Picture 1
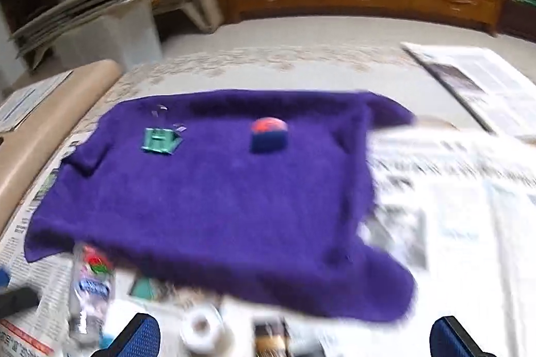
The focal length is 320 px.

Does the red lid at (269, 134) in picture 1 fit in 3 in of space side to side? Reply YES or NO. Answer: YES
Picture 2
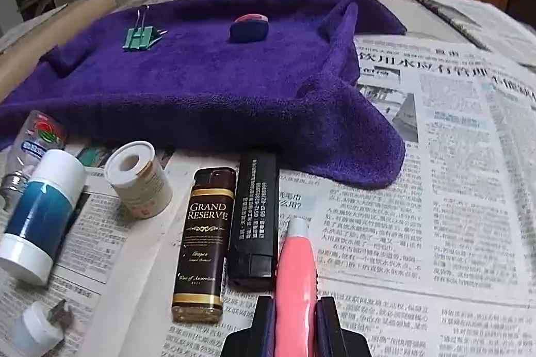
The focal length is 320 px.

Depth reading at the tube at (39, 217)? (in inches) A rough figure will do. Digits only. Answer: 5
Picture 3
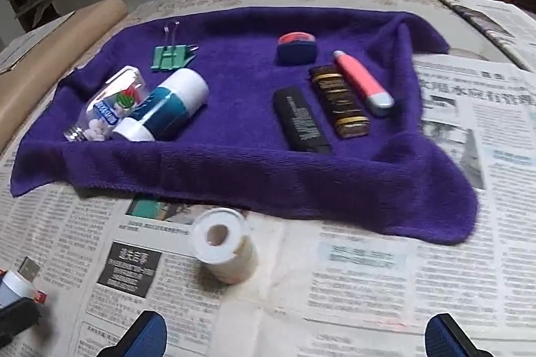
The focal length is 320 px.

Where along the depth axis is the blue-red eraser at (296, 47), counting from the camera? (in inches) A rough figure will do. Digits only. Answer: 10
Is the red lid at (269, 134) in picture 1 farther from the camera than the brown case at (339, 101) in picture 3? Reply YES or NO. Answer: YES
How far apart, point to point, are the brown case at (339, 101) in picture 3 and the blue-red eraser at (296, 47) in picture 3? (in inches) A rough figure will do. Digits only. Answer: 3
